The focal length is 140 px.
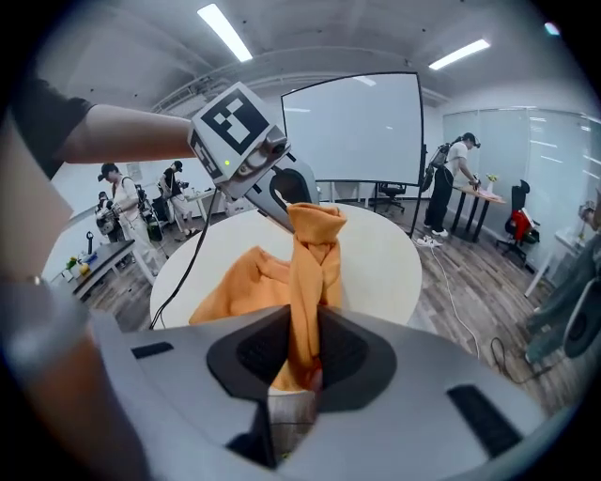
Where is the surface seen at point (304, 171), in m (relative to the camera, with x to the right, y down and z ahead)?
(-0.002, -0.096, 0.193)

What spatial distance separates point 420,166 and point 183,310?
4.787 feet

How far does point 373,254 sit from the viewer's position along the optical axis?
389mm

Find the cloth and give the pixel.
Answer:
[307, 273]

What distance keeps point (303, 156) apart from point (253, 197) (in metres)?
1.283

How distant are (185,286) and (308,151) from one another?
1.325 meters

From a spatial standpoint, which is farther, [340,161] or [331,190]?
[331,190]

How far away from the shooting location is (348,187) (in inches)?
126.86

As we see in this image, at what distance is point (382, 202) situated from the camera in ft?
9.680

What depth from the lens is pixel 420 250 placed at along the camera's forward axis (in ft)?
4.816

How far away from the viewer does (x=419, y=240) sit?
1596 mm

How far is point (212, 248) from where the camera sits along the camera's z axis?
50.7cm

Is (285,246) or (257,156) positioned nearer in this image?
(257,156)

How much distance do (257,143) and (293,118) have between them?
1.375m

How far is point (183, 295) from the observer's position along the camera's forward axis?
0.291 m

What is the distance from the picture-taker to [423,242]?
60.56 inches

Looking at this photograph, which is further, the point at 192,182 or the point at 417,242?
the point at 192,182

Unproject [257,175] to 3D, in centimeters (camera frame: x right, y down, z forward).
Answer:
(-6.0, -7.8, 16.3)
